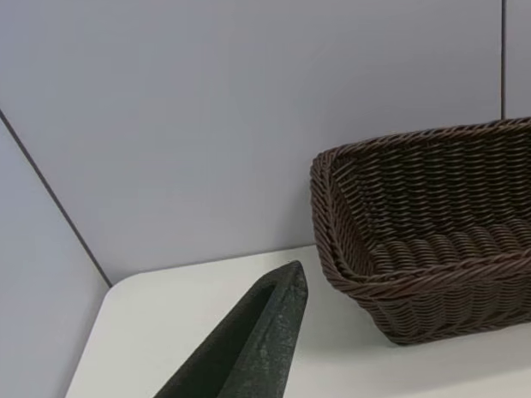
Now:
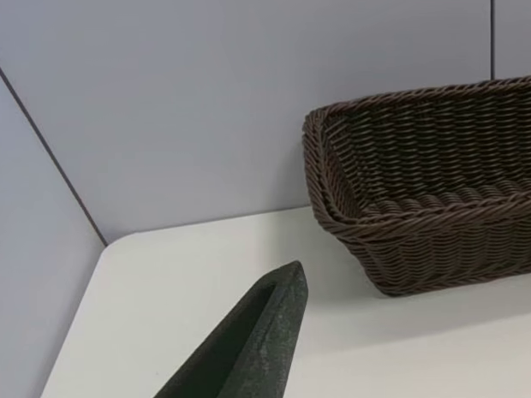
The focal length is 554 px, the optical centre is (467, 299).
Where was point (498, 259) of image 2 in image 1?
[510, 309]
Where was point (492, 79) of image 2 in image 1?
[502, 117]
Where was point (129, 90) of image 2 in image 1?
[134, 135]
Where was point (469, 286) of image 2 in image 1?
[480, 334]
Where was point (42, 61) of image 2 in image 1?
[47, 108]
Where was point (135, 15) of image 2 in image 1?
[141, 62]
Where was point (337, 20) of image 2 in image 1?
[346, 64]
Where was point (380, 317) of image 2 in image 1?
[389, 367]
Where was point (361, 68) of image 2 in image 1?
[370, 110]
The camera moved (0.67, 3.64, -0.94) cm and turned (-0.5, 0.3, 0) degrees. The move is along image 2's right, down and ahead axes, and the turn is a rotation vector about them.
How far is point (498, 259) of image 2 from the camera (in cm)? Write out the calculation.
Match in image 1: (510, 309)
Lens distortion: small
With the camera's turn undone = (510, 309) rotated by (0.5, -0.3, 0) degrees = (507, 304)
Disparity in y = 304 - 259 = 45 px
Pixels from centre = 304 - 299 = 5 px
Depth = (focal length × move down - pixels from centre × move ahead) / disparity = (554 × 3.64 - 5 × (-0.94)) / 45 = (2016.56 - (-4.7)) / 45 = 2021.26 / 45 = 44.9 cm
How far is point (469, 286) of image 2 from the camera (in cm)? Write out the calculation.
Match in image 1: (480, 334)
Lens distortion: small
With the camera's turn undone = (480, 334) rotated by (0.5, -0.3, 0) degrees = (477, 329)
Disparity in y = 329 - 286 = 43 px
Pixels from centre = 329 - 299 = 30 px
Depth = (focal length × move down - pixels from centre × move ahead) / disparity = (554 × 3.64 - 30 × (-0.94)) / 43 = (2016.56 - (-28.2)) / 43 = 2044.76 / 43 = 47.6 cm
